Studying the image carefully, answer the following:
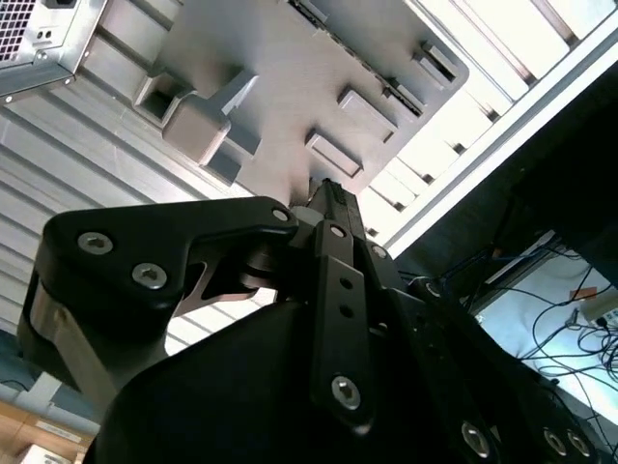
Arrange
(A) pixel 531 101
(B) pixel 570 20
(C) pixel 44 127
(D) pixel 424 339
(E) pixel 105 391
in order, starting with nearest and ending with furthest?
(E) pixel 105 391, (D) pixel 424 339, (B) pixel 570 20, (A) pixel 531 101, (C) pixel 44 127

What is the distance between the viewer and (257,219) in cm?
10.9

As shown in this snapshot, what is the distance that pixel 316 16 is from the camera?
28.0 cm

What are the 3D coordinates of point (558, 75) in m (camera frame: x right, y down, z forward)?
(0.213, -0.130, 0.321)

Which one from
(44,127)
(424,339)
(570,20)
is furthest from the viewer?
(44,127)

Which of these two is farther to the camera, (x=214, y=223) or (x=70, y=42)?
(x=70, y=42)

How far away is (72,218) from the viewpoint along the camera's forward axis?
7.9 cm

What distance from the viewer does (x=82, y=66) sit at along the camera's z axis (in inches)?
12.99

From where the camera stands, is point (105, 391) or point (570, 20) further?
point (570, 20)

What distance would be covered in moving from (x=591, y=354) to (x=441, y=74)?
1.656 meters

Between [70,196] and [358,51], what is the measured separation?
321 mm

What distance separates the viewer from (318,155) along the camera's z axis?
1.136 ft

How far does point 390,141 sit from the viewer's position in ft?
1.109

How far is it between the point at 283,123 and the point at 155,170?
0.138m

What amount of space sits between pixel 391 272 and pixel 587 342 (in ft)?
5.684

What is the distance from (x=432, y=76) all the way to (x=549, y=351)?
5.086 feet

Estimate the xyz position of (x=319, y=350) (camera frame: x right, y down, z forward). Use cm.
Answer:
(0.2, 2.3, 7.2)

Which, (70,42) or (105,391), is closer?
(105,391)

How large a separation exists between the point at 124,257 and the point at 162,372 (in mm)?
26

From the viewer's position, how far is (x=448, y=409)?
7.0cm

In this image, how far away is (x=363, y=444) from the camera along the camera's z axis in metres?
0.063

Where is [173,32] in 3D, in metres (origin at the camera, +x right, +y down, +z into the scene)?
(-0.110, -0.161, 0.311)

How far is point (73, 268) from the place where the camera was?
2.78 inches
